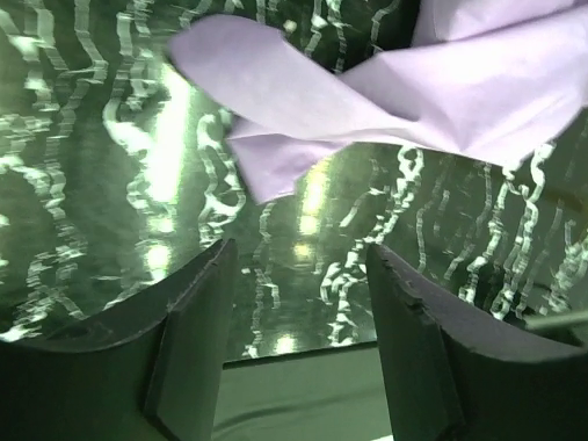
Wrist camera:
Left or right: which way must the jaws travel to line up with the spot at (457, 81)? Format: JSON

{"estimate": "right"}

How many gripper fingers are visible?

Two.

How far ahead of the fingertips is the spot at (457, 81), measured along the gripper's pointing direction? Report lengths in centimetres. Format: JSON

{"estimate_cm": 18.2}

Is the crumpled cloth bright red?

No, it's pale lilac.

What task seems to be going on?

Probably picking up or folding a cloth.

